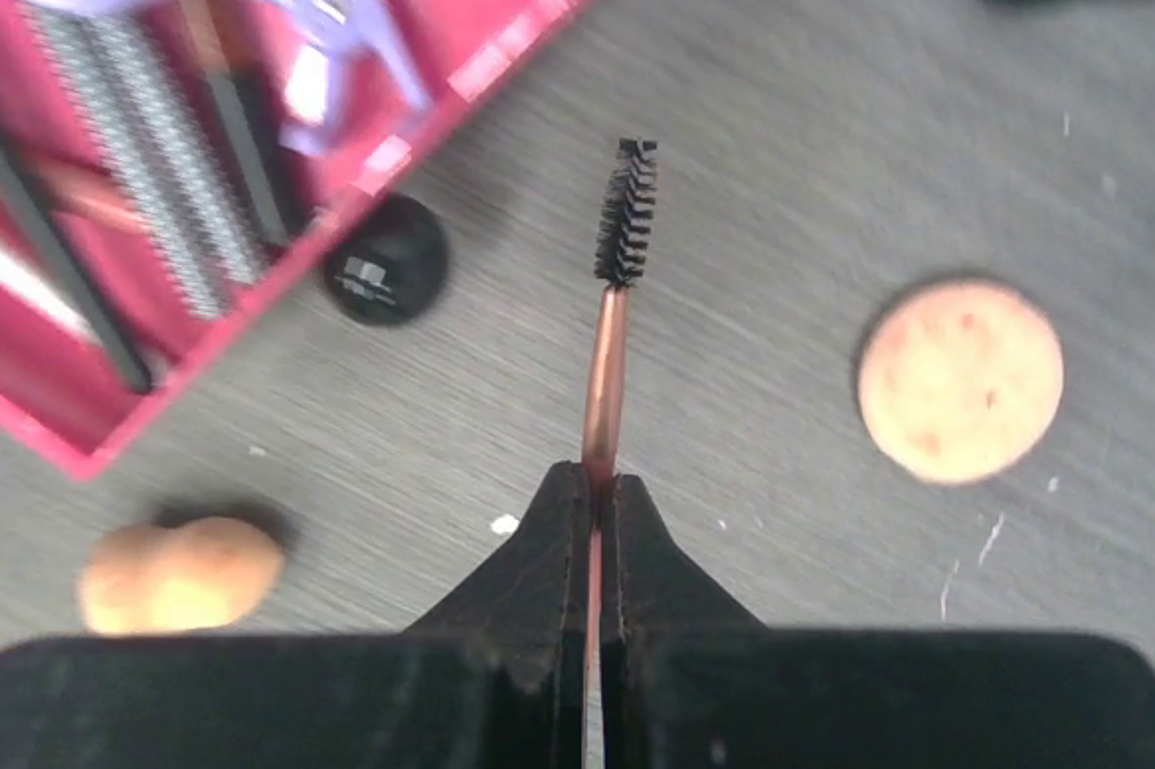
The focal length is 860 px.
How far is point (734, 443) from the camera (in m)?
0.267
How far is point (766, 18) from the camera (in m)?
0.235
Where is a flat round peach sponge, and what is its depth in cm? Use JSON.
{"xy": [962, 380], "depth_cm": 24.9}
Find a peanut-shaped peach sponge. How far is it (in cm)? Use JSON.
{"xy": [178, 572], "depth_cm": 24.8}
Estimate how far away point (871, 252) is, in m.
0.250
